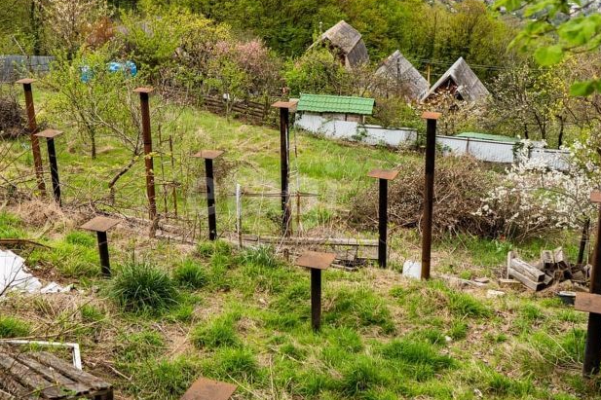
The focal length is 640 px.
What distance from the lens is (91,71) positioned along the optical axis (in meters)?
13.1

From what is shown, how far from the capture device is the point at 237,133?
19617 millimetres

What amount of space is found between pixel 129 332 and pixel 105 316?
1.00 feet

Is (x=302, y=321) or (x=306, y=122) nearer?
(x=302, y=321)

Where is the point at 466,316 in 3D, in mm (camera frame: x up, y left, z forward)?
(-1117, -1580, 6252)

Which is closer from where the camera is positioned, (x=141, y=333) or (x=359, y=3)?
(x=141, y=333)

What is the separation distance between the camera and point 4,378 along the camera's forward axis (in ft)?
13.0

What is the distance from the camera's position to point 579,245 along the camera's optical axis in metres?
12.0

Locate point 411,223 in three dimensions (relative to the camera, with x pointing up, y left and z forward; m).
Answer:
(-0.43, -2.05, 12.02)

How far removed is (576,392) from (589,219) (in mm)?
5767

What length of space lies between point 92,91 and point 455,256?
7.68 m

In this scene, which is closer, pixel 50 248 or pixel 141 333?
pixel 141 333

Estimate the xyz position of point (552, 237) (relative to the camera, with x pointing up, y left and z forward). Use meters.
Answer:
(-0.73, -4.89, 12.77)

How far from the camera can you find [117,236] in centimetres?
824

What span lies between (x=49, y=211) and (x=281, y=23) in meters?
27.7

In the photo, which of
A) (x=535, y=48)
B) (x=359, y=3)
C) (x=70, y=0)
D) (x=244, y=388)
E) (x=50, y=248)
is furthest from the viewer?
(x=359, y=3)

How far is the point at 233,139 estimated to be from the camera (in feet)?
61.3

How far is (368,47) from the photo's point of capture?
43907mm

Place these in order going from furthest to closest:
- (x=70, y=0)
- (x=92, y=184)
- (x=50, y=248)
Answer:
(x=70, y=0), (x=92, y=184), (x=50, y=248)

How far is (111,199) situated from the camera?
10351mm

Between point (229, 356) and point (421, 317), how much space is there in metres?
2.02

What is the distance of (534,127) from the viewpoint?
25.0m

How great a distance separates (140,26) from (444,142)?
37.3 feet
